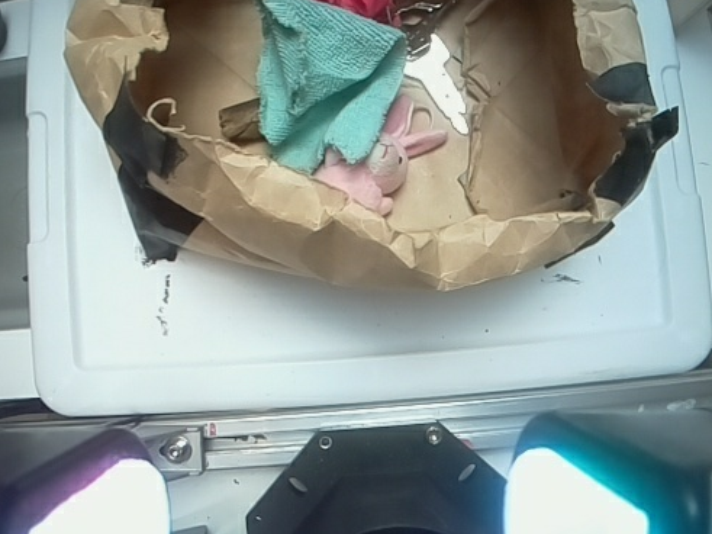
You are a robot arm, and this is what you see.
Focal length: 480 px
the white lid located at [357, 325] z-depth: 28.4 cm
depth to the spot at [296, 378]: 27.9 cm
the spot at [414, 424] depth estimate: 27.4 cm
